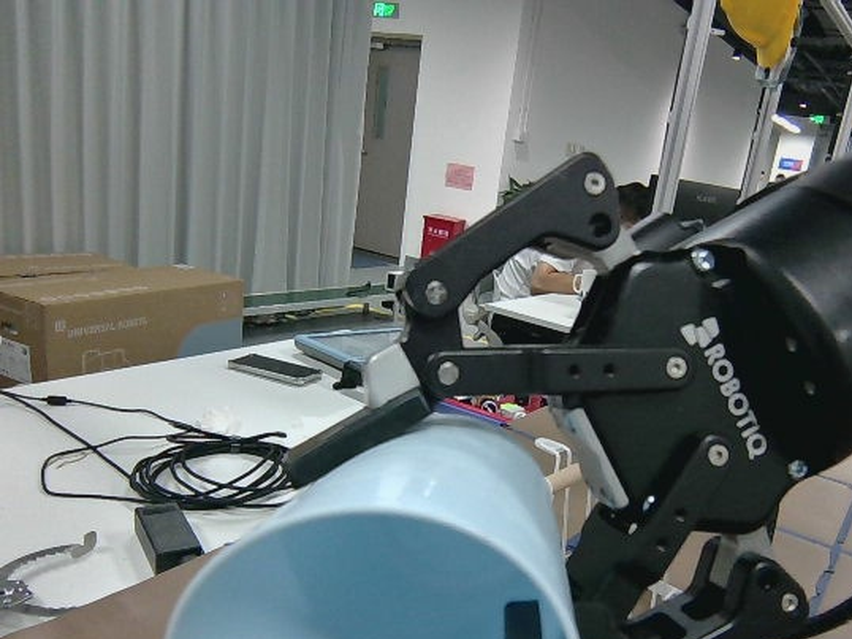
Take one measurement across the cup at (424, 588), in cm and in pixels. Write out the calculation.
Real size: about 8.1 cm
Edges: (189, 588), (567, 588)
Size in the image = 567 - 189 = 378 px
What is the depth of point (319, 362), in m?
1.486
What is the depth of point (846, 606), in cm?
25.3
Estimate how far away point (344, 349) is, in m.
1.489
